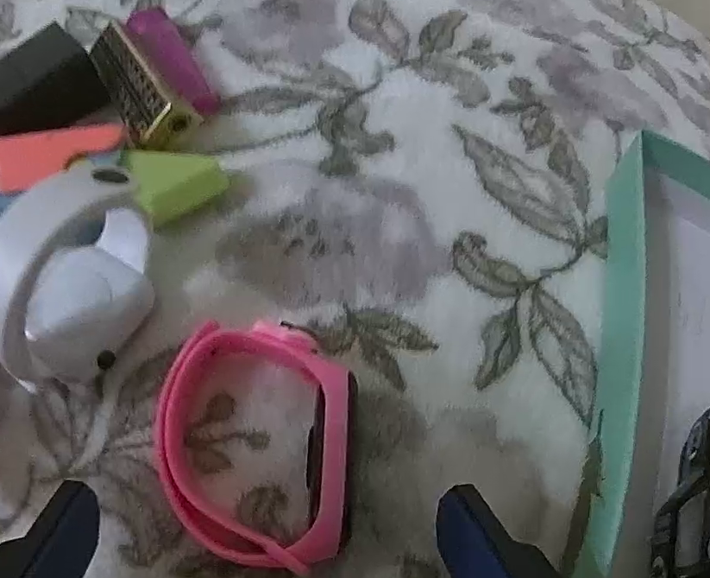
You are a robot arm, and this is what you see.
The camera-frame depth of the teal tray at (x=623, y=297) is 14.6 cm.
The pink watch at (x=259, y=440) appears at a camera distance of 13.3 cm.
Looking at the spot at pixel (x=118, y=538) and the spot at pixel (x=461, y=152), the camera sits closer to the spot at pixel (x=118, y=538).
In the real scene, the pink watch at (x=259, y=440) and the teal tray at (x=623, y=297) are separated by 11.4 cm, point to point.
